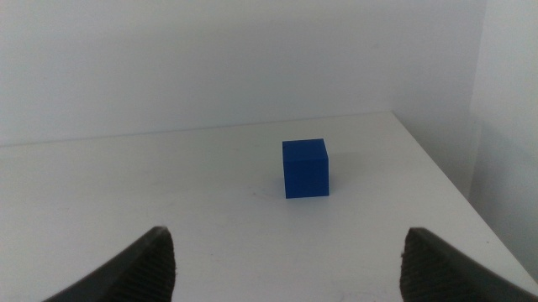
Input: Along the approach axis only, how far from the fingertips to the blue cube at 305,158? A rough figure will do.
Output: The blue cube at 305,158: 30 centimeters.
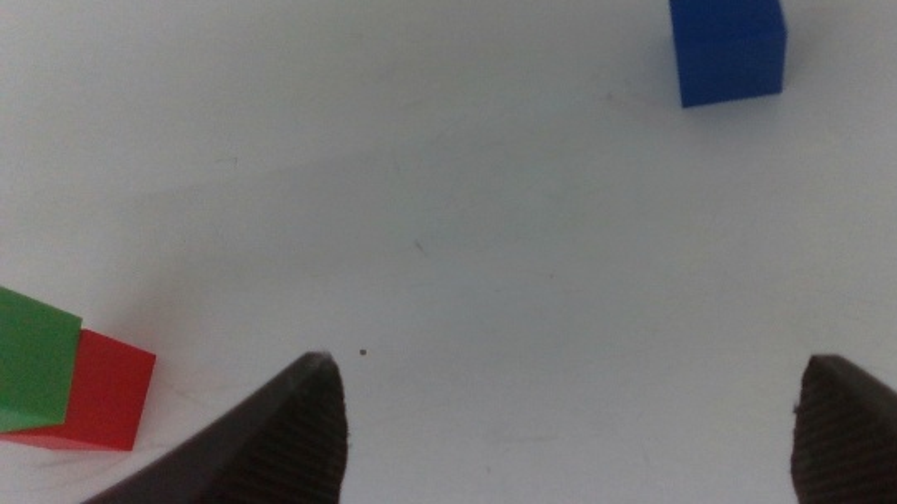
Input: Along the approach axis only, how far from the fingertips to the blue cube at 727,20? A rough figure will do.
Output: The blue cube at 727,20: 27 centimeters.
